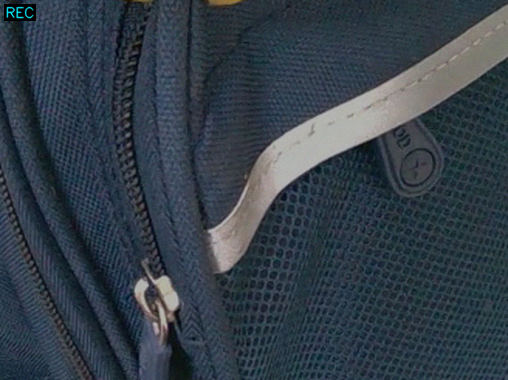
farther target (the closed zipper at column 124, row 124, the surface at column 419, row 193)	the surface at column 419, row 193
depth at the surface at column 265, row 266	12 centimetres
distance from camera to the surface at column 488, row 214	15 centimetres
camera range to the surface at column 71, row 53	12 centimetres
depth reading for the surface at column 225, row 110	11 centimetres
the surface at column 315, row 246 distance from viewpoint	13 centimetres
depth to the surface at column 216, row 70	11 centimetres
